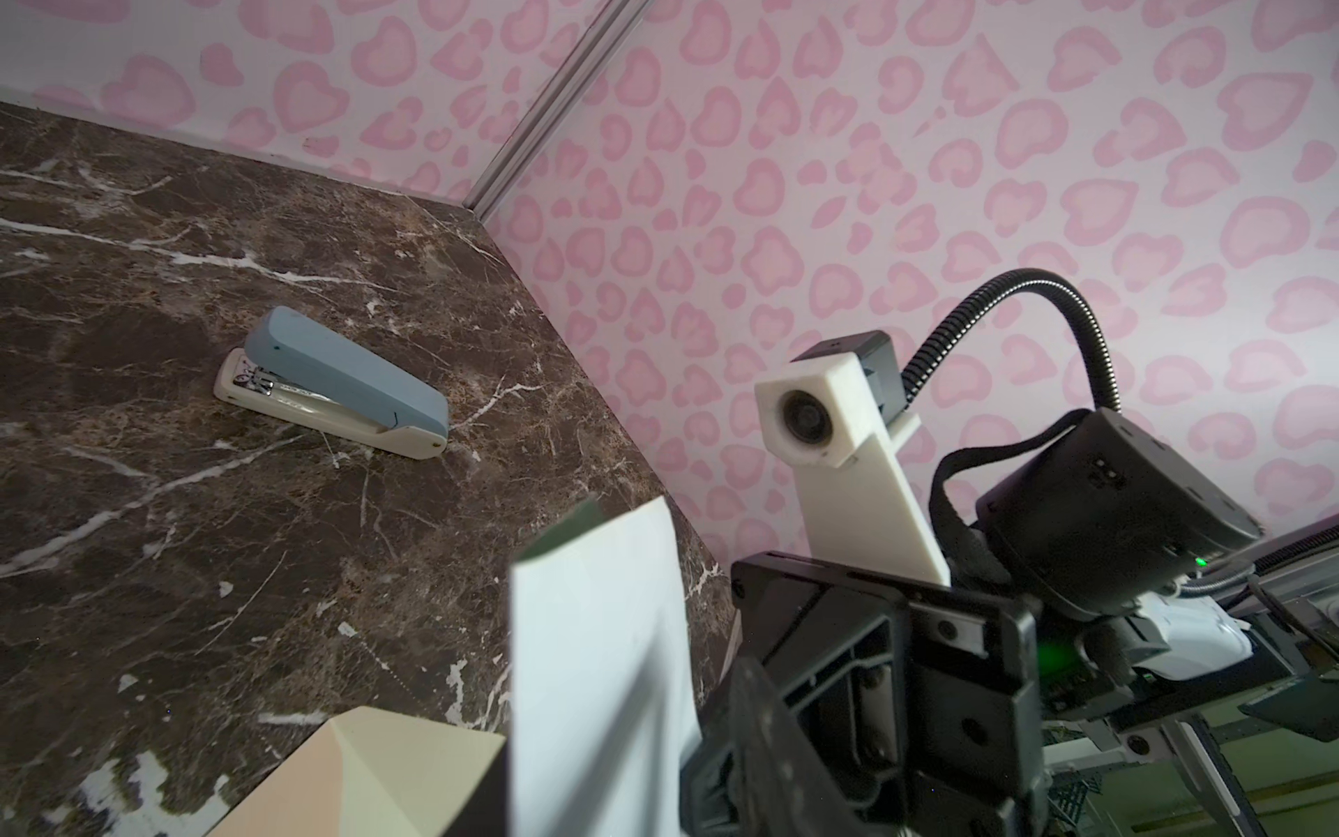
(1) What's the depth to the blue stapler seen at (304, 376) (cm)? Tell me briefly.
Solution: Maybe 31.9 cm.
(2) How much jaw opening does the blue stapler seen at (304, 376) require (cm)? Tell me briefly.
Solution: Close to 6.9 cm.
